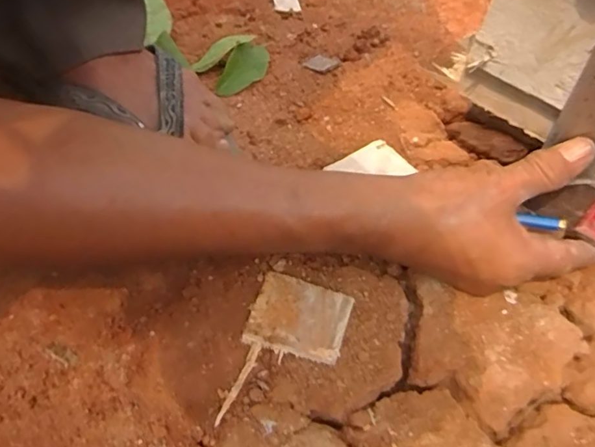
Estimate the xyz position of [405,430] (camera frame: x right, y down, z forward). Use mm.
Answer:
(60, 114, 282)

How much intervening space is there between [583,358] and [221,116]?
0.296m

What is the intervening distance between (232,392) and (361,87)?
0.964 feet

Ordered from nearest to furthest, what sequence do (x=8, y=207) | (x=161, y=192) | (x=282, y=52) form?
1. (x=8, y=207)
2. (x=161, y=192)
3. (x=282, y=52)

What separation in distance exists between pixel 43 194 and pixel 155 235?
5.1cm

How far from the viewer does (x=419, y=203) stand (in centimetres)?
28.7

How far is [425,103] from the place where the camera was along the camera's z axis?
0.467 metres

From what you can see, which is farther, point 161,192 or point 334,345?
point 334,345

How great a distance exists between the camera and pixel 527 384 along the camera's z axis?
293 mm

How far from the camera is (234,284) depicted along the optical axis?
1.113 ft

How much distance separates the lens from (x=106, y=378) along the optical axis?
0.932 feet

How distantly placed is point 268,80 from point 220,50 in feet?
0.163

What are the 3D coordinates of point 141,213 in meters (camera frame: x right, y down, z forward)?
(-0.072, -0.004, 0.242)

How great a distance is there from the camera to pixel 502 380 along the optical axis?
29.2 centimetres

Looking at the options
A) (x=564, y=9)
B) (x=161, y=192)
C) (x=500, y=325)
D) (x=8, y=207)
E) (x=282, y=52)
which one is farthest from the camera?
(x=282, y=52)

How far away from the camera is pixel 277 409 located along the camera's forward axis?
287 mm

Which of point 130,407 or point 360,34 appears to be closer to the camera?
point 130,407

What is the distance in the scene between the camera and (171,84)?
36.7 centimetres

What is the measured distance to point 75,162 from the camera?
235 mm

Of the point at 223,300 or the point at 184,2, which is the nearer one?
the point at 223,300

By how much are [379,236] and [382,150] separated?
0.148m

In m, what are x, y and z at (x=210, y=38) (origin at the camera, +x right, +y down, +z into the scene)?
(-0.086, -0.182, 0.520)

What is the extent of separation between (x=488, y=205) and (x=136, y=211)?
0.189 meters
